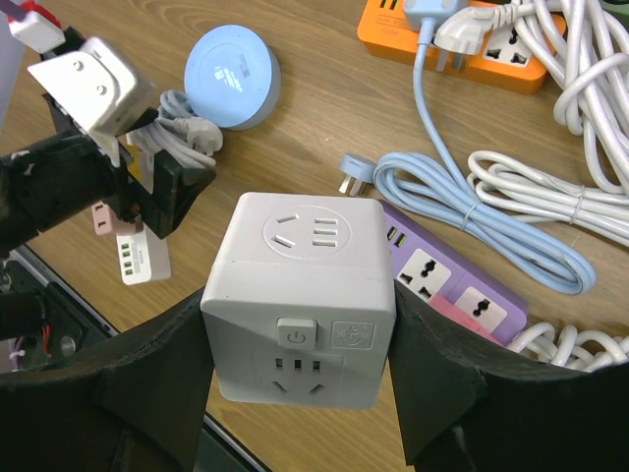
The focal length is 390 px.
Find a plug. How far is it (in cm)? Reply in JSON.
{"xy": [359, 169], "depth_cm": 33.8}
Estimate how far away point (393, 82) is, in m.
0.360
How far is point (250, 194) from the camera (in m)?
0.156
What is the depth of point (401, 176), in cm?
35.2
